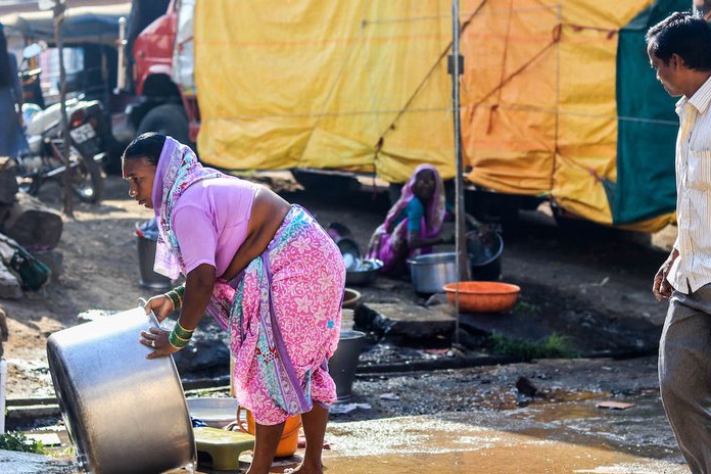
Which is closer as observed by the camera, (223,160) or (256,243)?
(256,243)

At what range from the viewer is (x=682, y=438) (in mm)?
7180

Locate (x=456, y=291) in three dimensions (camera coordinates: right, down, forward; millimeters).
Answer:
(730, 396, 15682)

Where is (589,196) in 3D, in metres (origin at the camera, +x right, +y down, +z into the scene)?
(2.08, -0.36, 19.19)

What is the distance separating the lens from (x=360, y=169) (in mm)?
24139

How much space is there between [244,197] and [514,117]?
42.9 ft

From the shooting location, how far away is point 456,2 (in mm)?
15890

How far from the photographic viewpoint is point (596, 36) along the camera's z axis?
18.9 m

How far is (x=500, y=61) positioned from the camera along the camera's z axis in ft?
68.8

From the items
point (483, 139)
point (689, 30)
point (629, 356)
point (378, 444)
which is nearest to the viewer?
point (689, 30)

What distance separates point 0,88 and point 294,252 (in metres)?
16.0

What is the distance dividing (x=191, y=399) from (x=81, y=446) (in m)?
2.82

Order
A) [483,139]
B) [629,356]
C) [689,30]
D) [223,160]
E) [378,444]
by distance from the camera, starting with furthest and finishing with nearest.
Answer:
[223,160] → [483,139] → [629,356] → [378,444] → [689,30]

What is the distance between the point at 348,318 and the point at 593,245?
854 cm

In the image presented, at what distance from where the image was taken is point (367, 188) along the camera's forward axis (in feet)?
95.6

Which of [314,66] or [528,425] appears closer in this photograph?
[528,425]

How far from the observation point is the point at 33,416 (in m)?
11.3

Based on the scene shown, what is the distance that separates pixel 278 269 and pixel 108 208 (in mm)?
17563

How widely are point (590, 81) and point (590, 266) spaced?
228 centimetres

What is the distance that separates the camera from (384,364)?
46.6ft

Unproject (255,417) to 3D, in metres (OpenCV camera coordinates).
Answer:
(-0.38, 0.68, 8.16)

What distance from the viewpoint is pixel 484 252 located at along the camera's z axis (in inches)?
734

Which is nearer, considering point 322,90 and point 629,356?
point 629,356
